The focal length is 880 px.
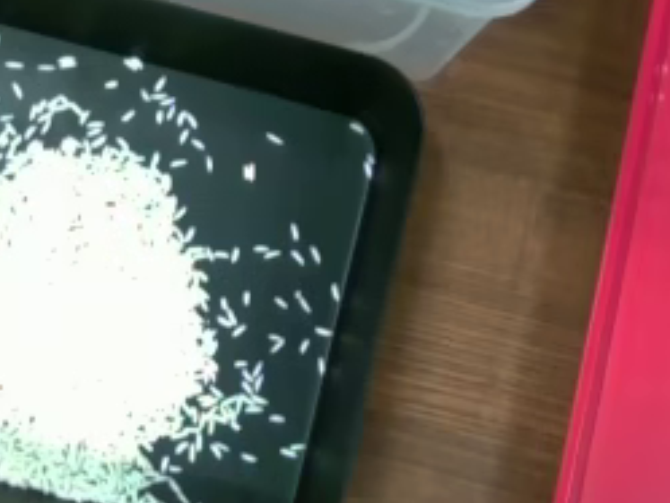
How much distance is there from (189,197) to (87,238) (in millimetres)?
42

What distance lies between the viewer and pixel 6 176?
0.326 metres

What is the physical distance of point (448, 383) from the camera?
0.340m

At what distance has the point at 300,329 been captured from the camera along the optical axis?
333 millimetres

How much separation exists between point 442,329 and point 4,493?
17.4 cm

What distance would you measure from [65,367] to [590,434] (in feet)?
0.655

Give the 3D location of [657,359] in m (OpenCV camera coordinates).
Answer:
(0.125, 0.042, 0.350)

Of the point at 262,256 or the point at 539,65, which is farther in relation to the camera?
the point at 539,65

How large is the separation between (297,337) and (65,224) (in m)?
0.098

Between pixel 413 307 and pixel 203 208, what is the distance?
3.54 inches

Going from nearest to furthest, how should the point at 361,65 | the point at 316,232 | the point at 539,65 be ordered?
the point at 361,65 → the point at 316,232 → the point at 539,65

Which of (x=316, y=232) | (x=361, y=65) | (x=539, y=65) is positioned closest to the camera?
(x=361, y=65)

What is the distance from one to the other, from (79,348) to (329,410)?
95mm

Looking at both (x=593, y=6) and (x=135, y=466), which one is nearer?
(x=135, y=466)

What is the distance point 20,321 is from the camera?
31.9 cm

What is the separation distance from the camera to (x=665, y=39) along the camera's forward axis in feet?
1.220

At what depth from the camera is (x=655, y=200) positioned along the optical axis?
361 millimetres

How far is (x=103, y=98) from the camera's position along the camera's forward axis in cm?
33.6

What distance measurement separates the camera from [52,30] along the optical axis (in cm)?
33.3

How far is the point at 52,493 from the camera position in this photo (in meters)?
0.312

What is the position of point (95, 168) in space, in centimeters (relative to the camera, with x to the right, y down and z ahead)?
(-9.3, -3.2, 33.1)

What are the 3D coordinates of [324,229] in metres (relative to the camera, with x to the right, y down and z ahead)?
(-0.005, -0.008, 0.340)

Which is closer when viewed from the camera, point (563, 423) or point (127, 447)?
point (127, 447)
